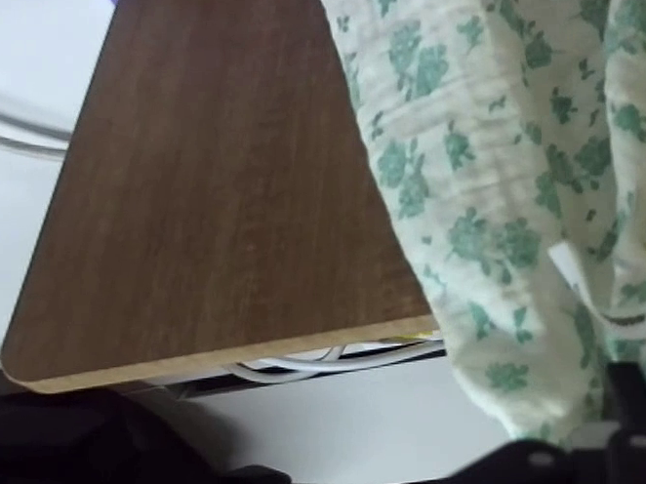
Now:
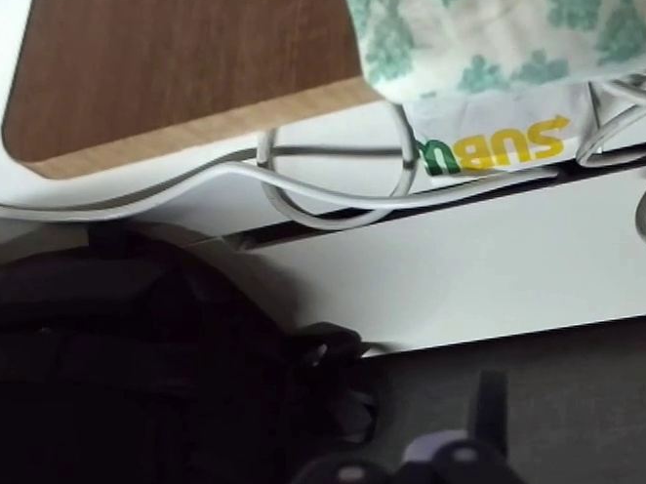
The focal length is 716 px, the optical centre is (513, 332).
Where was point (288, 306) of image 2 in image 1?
[222, 450]
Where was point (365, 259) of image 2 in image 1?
[298, 408]
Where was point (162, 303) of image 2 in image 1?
[99, 449]
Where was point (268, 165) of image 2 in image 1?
hidden
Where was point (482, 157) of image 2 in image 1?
hidden
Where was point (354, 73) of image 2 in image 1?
[288, 335]
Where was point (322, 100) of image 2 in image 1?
[263, 350]
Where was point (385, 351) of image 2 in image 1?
out of view
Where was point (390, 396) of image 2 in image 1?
out of view
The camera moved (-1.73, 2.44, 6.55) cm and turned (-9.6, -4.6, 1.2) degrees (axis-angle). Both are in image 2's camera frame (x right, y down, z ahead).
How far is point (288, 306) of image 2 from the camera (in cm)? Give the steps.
In image 1: (222, 450)
Lens distortion: small
Corrected for the turn = (222, 450) rotated by (9.6, 4.6, -1.2) degrees = (292, 333)
Disparity in y = 333 − 306 = 27 px
Pixels from centre = 333 − 332 = 1 px
Depth = (focal length × move down − pixels from centre × move ahead) ÷ disparity = (716 × 2.44 − 1 × 6.55) ÷ 27 = (1747.04 − 6.55) ÷ 27 = 1740.49 ÷ 27 = 64.5 cm
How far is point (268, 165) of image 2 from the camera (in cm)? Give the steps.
In image 1: hidden, so can't triangulate
Depth ≈ 51.4 cm
